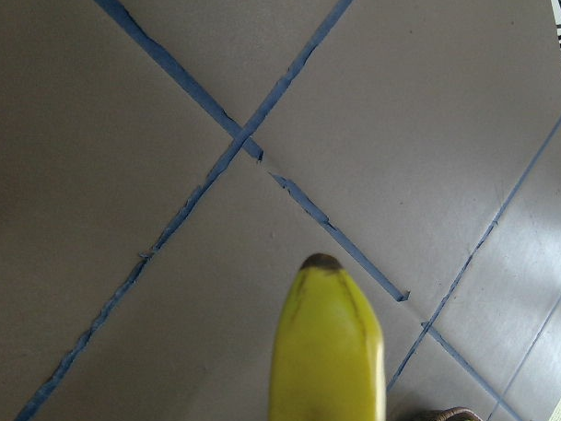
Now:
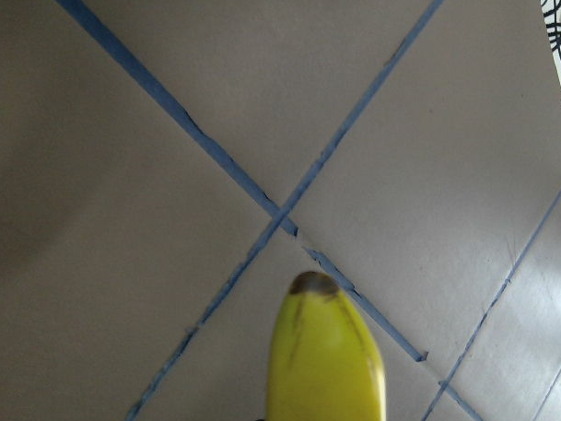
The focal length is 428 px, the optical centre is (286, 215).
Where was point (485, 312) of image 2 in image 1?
[470, 254]
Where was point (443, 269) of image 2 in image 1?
[425, 206]
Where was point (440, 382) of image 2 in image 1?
[423, 324]
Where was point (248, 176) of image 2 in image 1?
[203, 89]
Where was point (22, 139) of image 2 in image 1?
out of view
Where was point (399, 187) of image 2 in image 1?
[376, 113]
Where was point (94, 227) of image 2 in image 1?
[26, 136]
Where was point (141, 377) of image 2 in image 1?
[94, 304]
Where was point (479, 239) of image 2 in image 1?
[464, 177]
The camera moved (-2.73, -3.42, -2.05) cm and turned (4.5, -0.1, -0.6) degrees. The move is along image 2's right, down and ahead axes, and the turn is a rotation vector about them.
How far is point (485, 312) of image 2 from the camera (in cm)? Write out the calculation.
Match in image 1: (470, 254)
Lens distortion: small
Without the rotation = (470, 254) rotated by (-4.5, 0.1, 0.6) degrees = (472, 290)
Parallax in y = 290 - 312 = -22 px
Pixels from centre = 290 - 215 = 75 px
Depth = (focal length * move down - pixels from centre * move ahead) / parallax = (428 * (-3.42) - 75 * (-2.05)) / (-22) = (-1463.76 - (-153.75)) / (-22) = -1310.01 / (-22) = 59.5 cm
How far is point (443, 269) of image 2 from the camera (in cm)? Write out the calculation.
Match in image 1: (425, 206)
Lens distortion: small
Without the rotation = (425, 206) rotated by (-4.5, 0.1, 0.6) degrees = (426, 241)
Parallax in y = 241 - 269 = -28 px
Pixels from centre = 241 - 215 = 26 px
Depth = (focal length * move down - pixels from centre * move ahead) / parallax = (428 * (-3.42) - 26 * (-2.05)) / (-28) = (-1463.76 - (-53.3)) / (-28) = -1410.46 / (-28) = 50.4 cm
